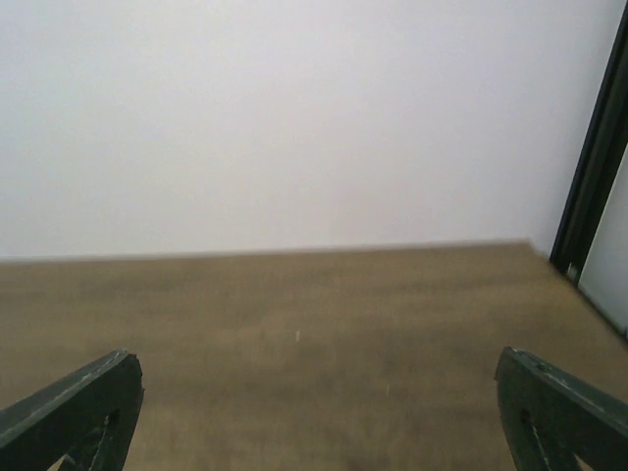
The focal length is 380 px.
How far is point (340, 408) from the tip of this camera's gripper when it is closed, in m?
0.240

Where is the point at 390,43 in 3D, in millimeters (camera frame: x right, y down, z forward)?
(84, -207, 411)

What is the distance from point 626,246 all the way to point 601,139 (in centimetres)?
12.6

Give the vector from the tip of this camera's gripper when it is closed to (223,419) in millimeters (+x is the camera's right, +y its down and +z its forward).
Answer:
(-73, 114, 211)

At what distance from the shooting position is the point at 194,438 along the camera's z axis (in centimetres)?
29.3

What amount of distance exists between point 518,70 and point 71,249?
2.060 feet

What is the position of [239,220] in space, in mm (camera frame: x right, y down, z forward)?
(-98, -21, 521)

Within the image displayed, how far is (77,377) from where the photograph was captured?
0.077 meters

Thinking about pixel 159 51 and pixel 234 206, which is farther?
pixel 234 206

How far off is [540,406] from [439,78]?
0.422m

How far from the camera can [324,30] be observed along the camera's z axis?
0.406 meters

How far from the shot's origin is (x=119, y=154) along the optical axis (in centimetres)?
47.9

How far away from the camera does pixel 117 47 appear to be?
41.7 centimetres

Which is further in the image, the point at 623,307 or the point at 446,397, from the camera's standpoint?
the point at 623,307

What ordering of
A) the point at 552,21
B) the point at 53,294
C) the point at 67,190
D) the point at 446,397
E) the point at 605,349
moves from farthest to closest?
the point at 67,190, the point at 53,294, the point at 552,21, the point at 605,349, the point at 446,397

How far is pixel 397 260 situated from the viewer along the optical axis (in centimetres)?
49.8

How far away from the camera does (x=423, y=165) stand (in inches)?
18.89

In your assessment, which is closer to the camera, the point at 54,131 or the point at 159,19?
the point at 159,19

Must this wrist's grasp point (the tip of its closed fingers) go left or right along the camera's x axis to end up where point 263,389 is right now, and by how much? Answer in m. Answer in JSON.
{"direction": "left", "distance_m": 0.044}

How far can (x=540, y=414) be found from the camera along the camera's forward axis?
0.076 meters

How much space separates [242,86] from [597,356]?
1.464 feet

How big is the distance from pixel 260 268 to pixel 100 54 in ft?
1.007

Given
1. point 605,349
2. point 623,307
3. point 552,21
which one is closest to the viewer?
point 605,349

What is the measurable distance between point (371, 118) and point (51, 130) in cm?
39.0

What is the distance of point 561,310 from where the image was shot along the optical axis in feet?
1.295

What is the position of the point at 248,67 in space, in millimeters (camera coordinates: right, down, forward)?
(-71, -188, 426)

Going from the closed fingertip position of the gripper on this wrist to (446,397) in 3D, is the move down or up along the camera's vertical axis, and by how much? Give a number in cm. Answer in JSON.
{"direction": "down", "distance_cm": 9.9}
